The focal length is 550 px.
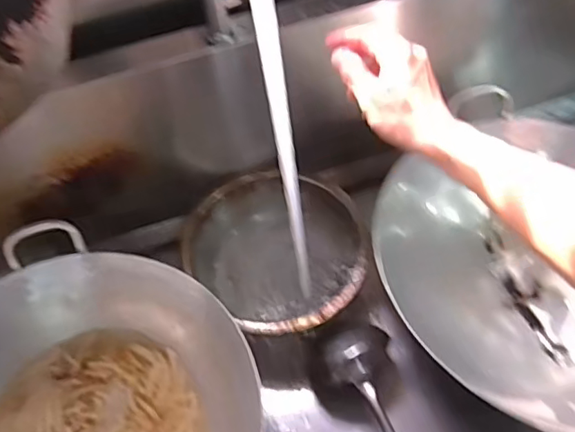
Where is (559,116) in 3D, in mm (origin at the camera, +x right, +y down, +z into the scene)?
(541, -199, 1102)

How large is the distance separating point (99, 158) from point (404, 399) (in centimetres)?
58.0

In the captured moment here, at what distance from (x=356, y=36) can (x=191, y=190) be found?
0.608 metres

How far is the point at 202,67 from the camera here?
1.009 metres

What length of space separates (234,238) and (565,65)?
1034mm

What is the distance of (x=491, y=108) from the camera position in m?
0.913

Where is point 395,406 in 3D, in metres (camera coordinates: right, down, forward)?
(0.164, 0.291, 0.842)

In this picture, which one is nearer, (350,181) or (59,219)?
(59,219)

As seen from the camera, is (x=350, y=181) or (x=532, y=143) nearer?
(x=532, y=143)

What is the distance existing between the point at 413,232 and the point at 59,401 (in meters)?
0.564

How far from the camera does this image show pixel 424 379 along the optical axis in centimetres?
83.3

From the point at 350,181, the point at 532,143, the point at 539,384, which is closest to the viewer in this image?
the point at 539,384

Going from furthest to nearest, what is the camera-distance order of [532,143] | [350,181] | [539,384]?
[350,181], [532,143], [539,384]

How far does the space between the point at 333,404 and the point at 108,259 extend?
400mm

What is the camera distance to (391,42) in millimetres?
530

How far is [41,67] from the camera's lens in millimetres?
520

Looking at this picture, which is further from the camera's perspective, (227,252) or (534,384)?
(227,252)

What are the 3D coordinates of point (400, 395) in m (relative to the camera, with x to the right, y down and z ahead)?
(0.172, 0.274, 0.843)

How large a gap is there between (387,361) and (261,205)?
1.029ft

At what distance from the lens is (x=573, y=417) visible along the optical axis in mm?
700

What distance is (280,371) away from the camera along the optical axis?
869 millimetres

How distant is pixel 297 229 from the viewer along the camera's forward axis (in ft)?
2.195

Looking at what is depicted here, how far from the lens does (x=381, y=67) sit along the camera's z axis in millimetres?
532
